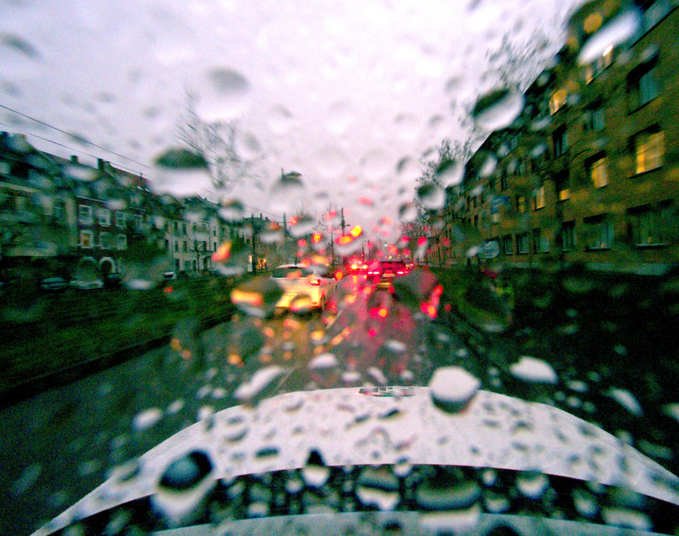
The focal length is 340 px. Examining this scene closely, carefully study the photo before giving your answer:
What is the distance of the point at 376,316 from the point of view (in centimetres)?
1285

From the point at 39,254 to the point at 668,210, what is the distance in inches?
2110

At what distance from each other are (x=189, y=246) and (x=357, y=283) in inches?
2488

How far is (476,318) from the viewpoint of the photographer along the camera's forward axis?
7357 mm

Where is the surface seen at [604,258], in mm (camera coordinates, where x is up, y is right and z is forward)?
(499, 15251, 17544)

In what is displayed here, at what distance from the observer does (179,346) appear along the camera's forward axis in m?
6.86

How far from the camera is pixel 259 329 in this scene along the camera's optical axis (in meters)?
9.32

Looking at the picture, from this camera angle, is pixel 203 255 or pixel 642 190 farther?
pixel 203 255

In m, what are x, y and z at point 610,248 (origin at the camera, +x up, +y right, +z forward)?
(1.08, 15.33, 17.18)

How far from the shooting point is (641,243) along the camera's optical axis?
15.1 m

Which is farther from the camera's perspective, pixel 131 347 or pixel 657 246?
pixel 657 246

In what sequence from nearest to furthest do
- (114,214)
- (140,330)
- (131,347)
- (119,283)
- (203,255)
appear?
(131,347) < (140,330) < (119,283) < (114,214) < (203,255)

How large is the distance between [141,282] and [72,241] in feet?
34.8

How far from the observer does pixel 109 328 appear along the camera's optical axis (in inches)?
322

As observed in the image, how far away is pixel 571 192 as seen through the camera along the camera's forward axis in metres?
21.0

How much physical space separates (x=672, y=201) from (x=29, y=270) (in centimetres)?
5356

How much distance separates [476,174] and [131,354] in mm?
8366

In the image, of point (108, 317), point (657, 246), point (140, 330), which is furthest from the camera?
point (657, 246)

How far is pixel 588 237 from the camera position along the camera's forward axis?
19.2 metres

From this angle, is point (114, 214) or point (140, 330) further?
point (114, 214)

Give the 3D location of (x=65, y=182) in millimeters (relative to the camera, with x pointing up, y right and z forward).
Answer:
(10254, -32542, 45276)

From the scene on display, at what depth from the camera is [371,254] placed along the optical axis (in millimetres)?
13034

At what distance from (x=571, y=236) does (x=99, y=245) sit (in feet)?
179
